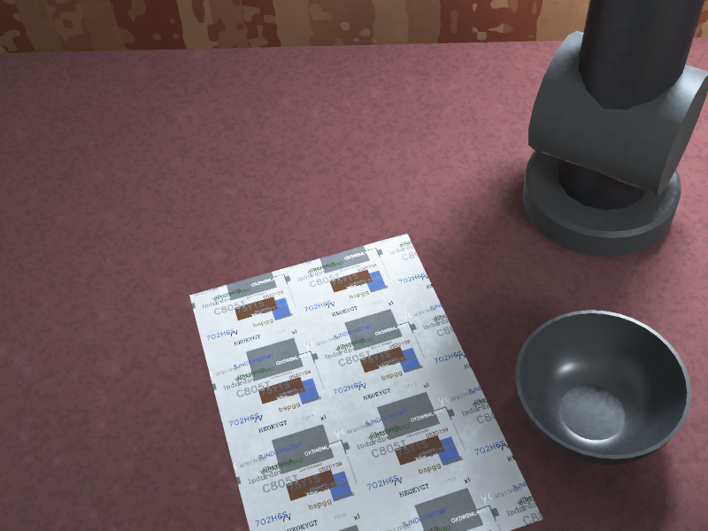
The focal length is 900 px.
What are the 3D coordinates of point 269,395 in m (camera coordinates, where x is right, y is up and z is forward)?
(-0.070, -0.108, 0.745)

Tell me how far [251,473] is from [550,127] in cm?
37.4

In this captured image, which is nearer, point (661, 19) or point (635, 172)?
point (661, 19)

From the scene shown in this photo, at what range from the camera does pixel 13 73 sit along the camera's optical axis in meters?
1.03

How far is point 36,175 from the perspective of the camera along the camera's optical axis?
0.92 m

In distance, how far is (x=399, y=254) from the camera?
83.0 centimetres

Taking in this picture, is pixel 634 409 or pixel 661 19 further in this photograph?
pixel 634 409

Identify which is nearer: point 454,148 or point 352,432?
point 352,432

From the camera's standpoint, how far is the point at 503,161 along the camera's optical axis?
896 mm

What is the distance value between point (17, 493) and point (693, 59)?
79.8cm

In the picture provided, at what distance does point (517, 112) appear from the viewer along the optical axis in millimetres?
939

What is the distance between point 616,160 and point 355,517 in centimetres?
35.3

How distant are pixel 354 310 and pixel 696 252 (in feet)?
1.03

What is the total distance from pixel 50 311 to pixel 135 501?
213 mm

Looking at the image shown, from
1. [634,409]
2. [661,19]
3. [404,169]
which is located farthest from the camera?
[404,169]

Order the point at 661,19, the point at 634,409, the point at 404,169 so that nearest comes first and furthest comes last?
the point at 661,19 < the point at 634,409 < the point at 404,169

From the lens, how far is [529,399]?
704 millimetres

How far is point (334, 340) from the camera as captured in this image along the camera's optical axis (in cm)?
77.5

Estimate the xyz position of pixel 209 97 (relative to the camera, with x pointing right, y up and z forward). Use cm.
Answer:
(-15.9, 18.4, 98.1)

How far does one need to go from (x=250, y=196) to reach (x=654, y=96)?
390 mm

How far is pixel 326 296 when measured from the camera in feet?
2.64

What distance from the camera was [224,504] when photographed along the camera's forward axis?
688 millimetres

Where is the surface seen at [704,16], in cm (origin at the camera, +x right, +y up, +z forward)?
(38.2, 27.1, 97.5)
